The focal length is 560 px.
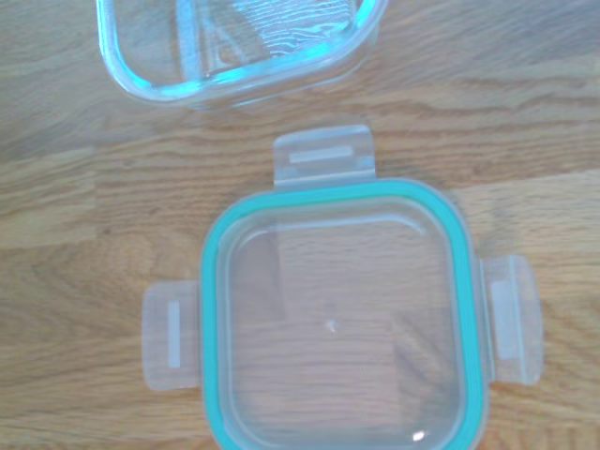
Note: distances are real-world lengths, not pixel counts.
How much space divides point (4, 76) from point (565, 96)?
30.1 centimetres

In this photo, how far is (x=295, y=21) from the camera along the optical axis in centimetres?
28.4

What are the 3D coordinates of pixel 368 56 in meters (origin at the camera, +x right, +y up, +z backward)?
(0.029, 0.083, -0.272)

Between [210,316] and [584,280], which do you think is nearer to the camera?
[584,280]

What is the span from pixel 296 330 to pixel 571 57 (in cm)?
17.2

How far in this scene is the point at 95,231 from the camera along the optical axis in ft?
0.983

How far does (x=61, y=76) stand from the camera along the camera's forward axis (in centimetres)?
31.8

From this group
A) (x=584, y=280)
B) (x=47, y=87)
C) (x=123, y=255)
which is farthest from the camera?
(x=47, y=87)

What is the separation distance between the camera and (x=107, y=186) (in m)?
0.301

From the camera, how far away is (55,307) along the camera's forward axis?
0.300m

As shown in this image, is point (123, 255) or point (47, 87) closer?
point (123, 255)

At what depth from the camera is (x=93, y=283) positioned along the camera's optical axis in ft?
0.971

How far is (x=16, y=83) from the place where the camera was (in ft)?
1.069

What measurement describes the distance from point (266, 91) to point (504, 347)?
164 mm

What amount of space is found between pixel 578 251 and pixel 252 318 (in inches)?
5.78

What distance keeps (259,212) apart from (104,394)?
0.400 ft

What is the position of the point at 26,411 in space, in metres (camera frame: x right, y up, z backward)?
(-0.147, -0.096, -0.297)

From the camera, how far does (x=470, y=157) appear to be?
9.95 inches

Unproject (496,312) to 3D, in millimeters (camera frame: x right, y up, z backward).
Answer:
(76, -34, -228)

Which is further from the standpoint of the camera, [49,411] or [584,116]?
[49,411]

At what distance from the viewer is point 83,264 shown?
299 mm

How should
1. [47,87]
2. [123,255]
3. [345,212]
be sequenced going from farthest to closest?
[47,87], [123,255], [345,212]

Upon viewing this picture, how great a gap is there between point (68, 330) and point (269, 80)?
171mm
